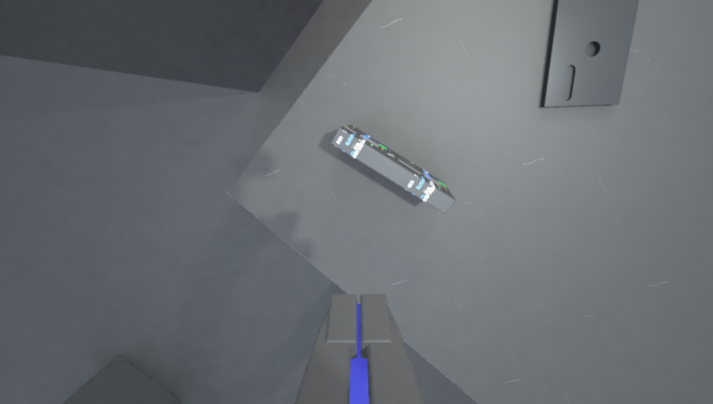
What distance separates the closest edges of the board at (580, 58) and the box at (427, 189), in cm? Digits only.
14
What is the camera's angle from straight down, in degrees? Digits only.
18
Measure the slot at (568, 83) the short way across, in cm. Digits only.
1
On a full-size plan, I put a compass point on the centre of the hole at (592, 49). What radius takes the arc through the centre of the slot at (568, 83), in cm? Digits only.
4
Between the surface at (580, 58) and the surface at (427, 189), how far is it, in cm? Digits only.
23
